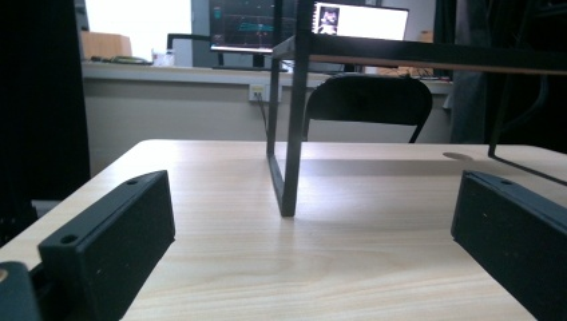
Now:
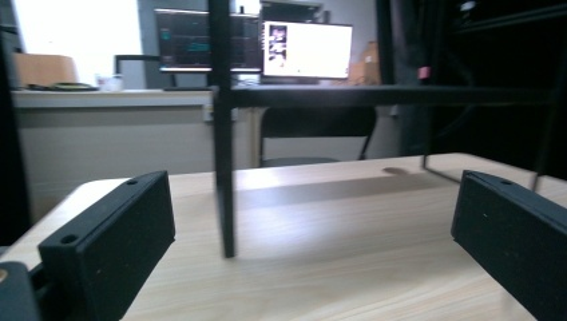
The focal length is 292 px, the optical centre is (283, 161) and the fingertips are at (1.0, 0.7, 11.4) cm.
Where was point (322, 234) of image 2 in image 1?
[385, 206]
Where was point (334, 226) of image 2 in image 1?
[398, 200]
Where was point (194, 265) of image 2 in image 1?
[251, 219]
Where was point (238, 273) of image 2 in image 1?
[298, 231]
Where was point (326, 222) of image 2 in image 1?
[387, 195]
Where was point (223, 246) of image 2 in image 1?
[279, 206]
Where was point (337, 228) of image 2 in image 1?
[401, 201]
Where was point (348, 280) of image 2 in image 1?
[413, 251]
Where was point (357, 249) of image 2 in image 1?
[422, 223]
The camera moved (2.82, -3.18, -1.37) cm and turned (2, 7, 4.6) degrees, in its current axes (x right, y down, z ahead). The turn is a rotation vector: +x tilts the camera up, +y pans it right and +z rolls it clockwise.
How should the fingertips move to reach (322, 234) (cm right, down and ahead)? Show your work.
Same point in image 1: (385, 206)
Lens distortion: small
Corrected for the turn = (385, 206) rotated by (-2, -7, -4.6) degrees = (350, 208)
Parallax in x = 350 - 322 = 28 px
Pixels from centre = 350 - 283 = 67 px
Depth = (focal length · move right - pixels from centre · move ahead) / parallax = (292 · 2.82 - 67 · (-1.37)) / 28 = (823.44 - (-91.79)) / 28 = 915.23 / 28 = 32.7 cm
Right of the camera = (x - centre x) · depth / focal length = (322 - 283) · 32.7 / 292 = 4.4 cm
Down from the camera = (y - centre y) · depth / focal length = (234 - 161) · 32.7 / 292 = 8.2 cm
Offset = (right, down, depth) - fingertips = (4.4, 8.2, 32.7) - (1.0, 0.7, 11.4) = (3.4, 7.5, 21.3) cm
Between the fingers? no
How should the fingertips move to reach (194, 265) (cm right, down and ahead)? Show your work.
Same point in image 1: (251, 219)
Lens distortion: small
Corrected for the turn = (251, 219) rotated by (-2, -7, -4.6) degrees = (219, 235)
Parallax in y = 235 - 265 = -30 px
Pixels from centre = 235 - 161 = 74 px
Depth = (focal length · move down - pixels from centre · move ahead) / parallax = (292 · (-3.18) - 74 · (-1.37)) / (-30) = (-928.56 - (-101.38)) / (-30) = -827.18 / (-30) = 27.6 cm
Right of the camera = (x - centre x) · depth / focal length = (194 - 283) · 27.6 / 292 = -8.4 cm
Down from the camera = (y - centre y) · depth / focal length = (265 - 161) · 27.6 / 292 = 9.8 cm
Offset = (right, down, depth) - fingertips = (-8.4, 9.8, 27.6) - (1.0, 0.7, 11.4) = (-9.4, 9.1, 16.2) cm
Between the fingers? no
